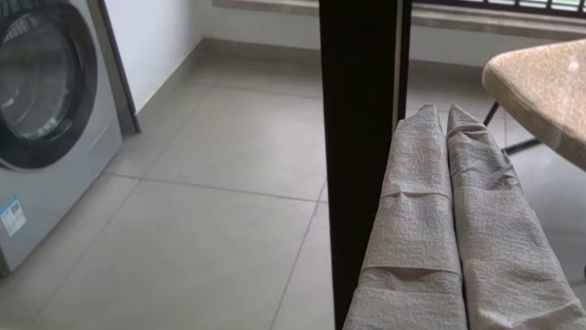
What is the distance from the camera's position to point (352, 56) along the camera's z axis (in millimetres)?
637

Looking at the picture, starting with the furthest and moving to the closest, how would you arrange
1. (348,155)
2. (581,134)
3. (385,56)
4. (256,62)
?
1. (256,62)
2. (581,134)
3. (348,155)
4. (385,56)

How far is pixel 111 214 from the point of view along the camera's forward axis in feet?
5.866

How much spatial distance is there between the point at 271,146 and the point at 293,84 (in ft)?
1.075

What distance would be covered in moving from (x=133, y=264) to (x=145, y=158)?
43.5cm

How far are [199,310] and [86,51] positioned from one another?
788 millimetres

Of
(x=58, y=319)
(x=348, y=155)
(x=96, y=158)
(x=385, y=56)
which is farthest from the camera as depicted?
(x=96, y=158)

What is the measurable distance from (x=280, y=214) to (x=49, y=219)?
619 millimetres

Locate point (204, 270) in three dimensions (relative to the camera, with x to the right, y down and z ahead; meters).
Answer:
(-0.226, 0.286, 1.595)

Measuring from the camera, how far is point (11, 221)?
155.4 cm

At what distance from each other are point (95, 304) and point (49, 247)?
264 millimetres

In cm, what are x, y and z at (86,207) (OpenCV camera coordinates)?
(-59.3, 12.9, 181.3)

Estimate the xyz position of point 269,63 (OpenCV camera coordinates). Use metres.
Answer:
(-0.078, -0.389, 2.262)

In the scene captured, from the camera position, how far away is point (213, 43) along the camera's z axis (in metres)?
2.389

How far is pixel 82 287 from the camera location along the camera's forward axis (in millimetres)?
1598

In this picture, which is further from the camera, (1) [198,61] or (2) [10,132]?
(1) [198,61]

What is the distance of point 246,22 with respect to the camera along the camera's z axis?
2.312 metres

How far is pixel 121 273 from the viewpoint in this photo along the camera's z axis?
63.78 inches

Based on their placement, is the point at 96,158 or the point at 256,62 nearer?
the point at 96,158

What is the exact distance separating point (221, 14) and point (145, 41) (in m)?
0.397

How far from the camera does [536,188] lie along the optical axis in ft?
5.452

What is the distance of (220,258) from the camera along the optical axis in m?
1.621

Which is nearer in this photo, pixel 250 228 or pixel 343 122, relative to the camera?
pixel 343 122
